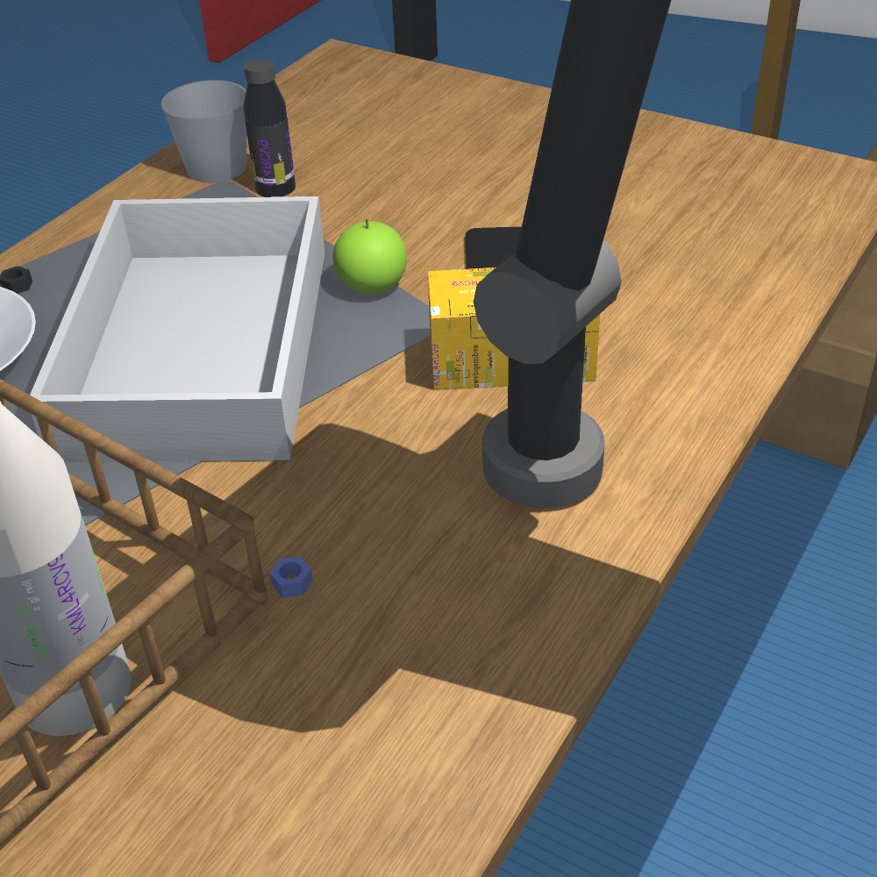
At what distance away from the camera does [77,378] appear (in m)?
1.041

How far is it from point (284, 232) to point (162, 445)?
302 mm

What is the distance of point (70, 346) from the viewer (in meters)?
1.024

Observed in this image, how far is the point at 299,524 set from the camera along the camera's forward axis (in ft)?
3.046

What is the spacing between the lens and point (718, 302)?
1126mm

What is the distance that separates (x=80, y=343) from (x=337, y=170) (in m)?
0.405

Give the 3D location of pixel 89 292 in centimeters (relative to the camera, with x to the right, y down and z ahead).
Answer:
(-30.5, -12.8, 107.3)

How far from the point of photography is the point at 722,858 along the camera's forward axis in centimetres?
146.5

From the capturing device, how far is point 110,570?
89.9 cm

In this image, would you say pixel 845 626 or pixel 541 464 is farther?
pixel 845 626

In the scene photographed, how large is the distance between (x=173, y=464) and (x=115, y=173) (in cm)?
196.6

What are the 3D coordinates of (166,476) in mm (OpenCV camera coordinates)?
(-188, 26, 848)

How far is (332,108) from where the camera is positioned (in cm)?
144.7

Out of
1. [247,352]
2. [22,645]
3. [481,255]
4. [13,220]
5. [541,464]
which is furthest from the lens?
[13,220]

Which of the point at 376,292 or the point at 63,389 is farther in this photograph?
the point at 376,292

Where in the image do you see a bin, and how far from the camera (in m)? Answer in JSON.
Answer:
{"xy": [190, 330], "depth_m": 1.114}

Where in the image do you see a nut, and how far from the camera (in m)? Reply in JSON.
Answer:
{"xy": [16, 279], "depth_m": 1.167}

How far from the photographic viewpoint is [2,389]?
0.928 metres

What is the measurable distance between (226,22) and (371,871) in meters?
2.834
